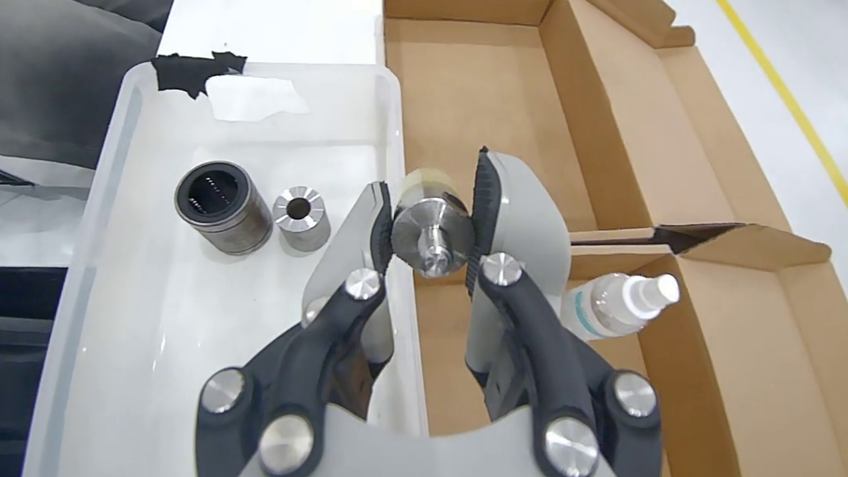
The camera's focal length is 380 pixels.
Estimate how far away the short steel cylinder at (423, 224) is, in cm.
10.9
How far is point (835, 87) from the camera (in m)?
1.694
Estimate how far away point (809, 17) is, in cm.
197.9
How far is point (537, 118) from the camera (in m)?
0.429
